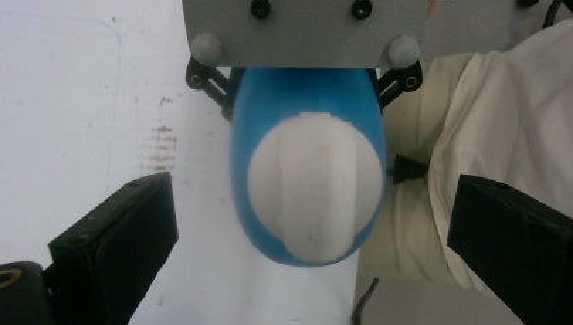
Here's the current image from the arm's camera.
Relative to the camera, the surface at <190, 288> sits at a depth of 0.353 m.
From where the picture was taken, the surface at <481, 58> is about 0.468 m away.
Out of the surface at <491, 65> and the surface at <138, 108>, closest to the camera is the surface at <138, 108>.
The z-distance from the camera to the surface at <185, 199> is 0.353 m.
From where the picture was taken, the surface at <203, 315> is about 0.353 m away.
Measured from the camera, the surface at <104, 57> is 0.353 m away.
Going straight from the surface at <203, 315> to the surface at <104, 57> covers 0.322 m.
